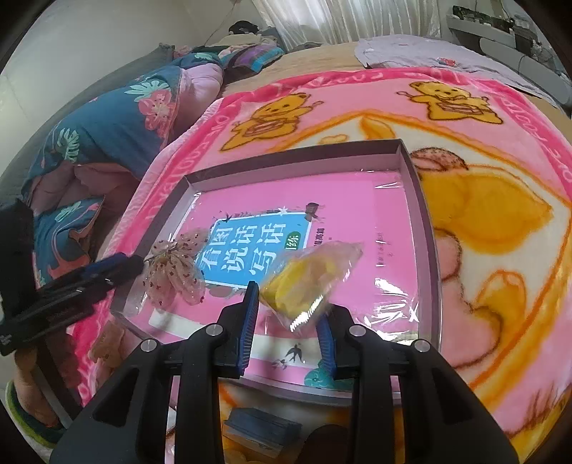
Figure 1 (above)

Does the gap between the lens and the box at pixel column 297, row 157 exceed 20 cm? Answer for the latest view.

Yes

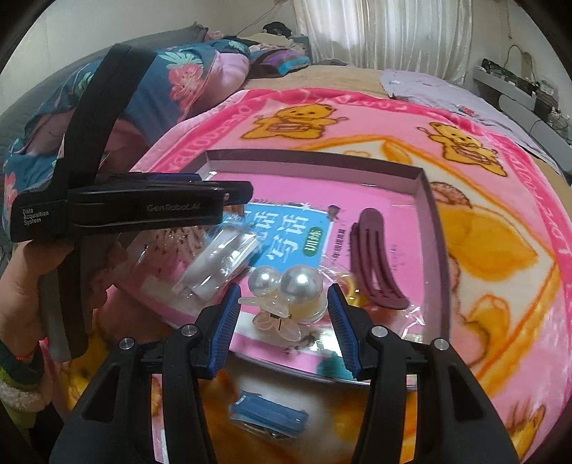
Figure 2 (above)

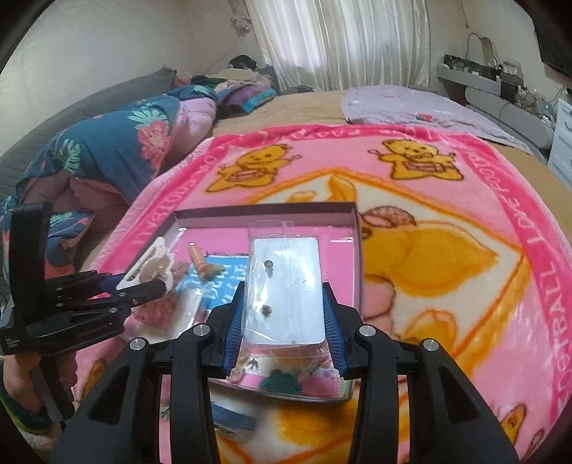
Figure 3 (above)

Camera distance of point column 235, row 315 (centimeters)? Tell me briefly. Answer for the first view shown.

It's 8.7 cm away.

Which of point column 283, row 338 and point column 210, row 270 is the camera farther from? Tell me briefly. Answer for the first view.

I think point column 210, row 270.

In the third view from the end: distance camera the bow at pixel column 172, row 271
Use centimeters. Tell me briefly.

Around 20.0 cm.

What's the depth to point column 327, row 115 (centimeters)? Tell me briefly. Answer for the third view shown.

Approximately 76.6 cm.

